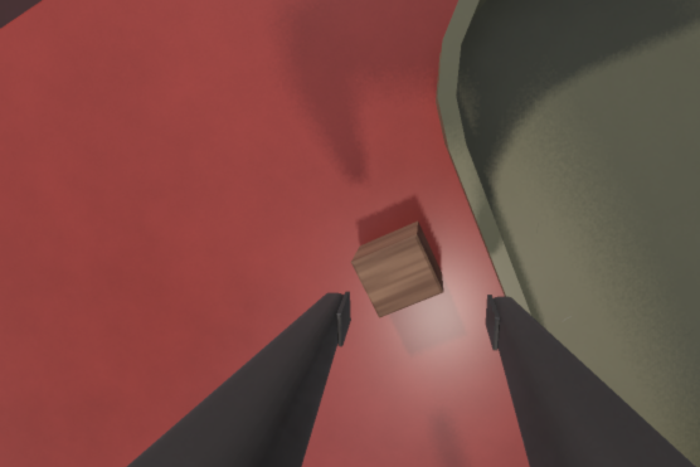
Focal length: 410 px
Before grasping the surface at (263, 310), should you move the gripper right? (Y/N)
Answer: N.
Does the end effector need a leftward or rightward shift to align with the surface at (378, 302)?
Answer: Left.
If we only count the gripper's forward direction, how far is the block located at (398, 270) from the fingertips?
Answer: 4.4 cm.
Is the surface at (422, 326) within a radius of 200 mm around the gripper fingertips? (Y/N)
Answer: Y.
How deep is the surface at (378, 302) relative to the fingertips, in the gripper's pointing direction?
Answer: 4.3 cm.
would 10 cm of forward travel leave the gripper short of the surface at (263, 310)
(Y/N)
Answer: N.
